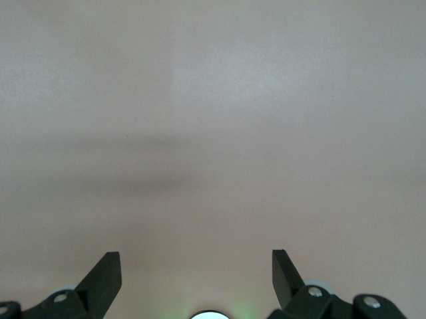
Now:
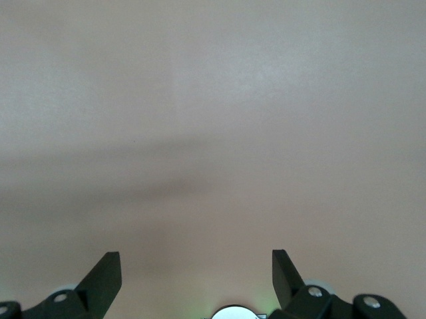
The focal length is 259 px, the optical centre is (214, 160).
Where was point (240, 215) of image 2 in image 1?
[227, 221]
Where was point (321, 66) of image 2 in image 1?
[320, 82]
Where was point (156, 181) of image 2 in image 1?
[145, 179]
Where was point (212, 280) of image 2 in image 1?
[191, 284]
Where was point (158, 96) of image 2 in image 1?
[157, 93]
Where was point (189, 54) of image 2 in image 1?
[193, 54]
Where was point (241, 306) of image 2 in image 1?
[218, 312]
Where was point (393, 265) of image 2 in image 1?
[367, 281]
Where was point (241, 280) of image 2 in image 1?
[221, 285]
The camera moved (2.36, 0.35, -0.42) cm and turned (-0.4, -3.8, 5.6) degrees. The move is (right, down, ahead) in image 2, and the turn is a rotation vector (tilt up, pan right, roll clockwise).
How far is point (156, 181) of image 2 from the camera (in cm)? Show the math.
Same point in image 1: (145, 179)
Lens distortion: small
Corrected for the turn = (145, 179) rotated by (0.4, 3.8, -5.6) degrees = (165, 183)
Shift in x = 165 − 156 = 9 px, too small to triangulate
Depth ≈ 64.2 cm
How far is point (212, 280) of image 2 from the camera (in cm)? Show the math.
Same point in image 1: (191, 284)
Lens distortion: small
Corrected for the turn = (191, 284) rotated by (0.4, 3.8, -5.6) degrees = (220, 282)
Shift in x = 220 − 212 = 8 px, too small to triangulate
Depth ≈ 70.3 cm
